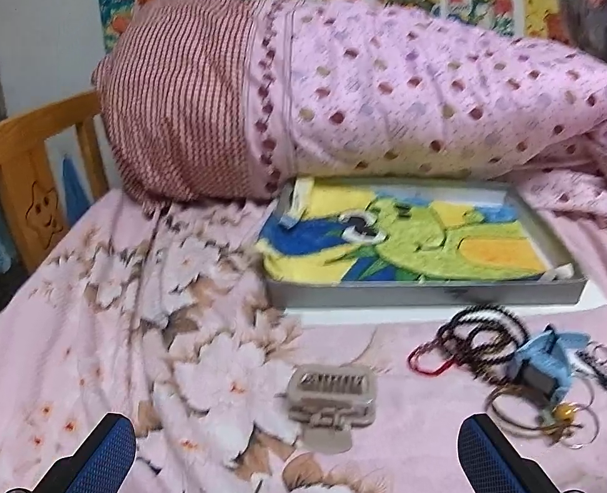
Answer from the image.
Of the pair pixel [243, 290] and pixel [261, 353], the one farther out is pixel [243, 290].
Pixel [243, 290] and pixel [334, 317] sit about 93 mm from each other.
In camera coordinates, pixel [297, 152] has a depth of 508 mm.
